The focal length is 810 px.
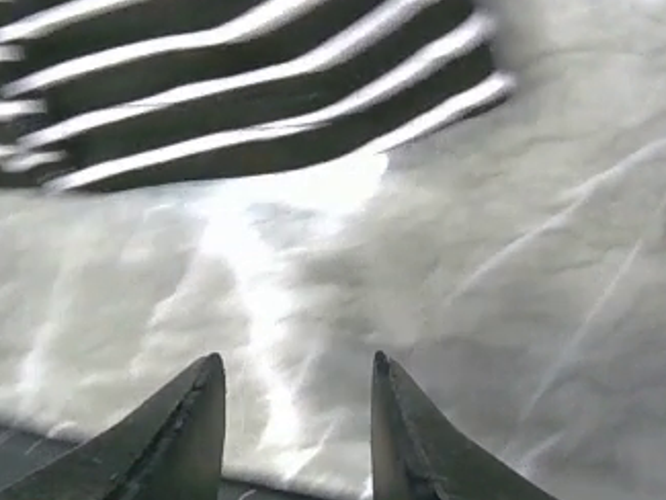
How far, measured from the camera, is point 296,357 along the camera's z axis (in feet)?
0.579

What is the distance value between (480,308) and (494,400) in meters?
0.021

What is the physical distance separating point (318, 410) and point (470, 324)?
0.041 meters

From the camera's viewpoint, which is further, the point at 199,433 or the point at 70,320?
the point at 70,320

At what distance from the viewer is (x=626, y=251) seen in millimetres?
150

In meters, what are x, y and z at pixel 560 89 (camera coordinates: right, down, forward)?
(0.040, -0.029, 0.145)

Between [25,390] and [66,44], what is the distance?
88 millimetres

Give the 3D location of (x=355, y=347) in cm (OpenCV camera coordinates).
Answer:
(0.5, 2.1, 17.2)

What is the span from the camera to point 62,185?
0.180 m

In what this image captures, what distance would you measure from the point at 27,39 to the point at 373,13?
0.075 m

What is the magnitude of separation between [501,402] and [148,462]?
0.092 meters

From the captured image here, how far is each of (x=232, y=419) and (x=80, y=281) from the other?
47mm

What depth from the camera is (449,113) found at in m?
0.152

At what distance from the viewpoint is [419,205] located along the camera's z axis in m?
0.159

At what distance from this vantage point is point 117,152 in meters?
0.173

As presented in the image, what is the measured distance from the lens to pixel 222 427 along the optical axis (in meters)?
0.153

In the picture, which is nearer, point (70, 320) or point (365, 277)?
point (365, 277)

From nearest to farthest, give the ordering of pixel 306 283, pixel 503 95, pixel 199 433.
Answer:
pixel 199 433, pixel 503 95, pixel 306 283

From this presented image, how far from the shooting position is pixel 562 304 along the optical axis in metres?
0.156

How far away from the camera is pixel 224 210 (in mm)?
170

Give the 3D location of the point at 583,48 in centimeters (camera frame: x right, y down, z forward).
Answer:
(4.4, -3.5, 14.2)

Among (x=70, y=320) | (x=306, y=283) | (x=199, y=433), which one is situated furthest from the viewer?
(x=70, y=320)

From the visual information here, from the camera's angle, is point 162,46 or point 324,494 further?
point 324,494
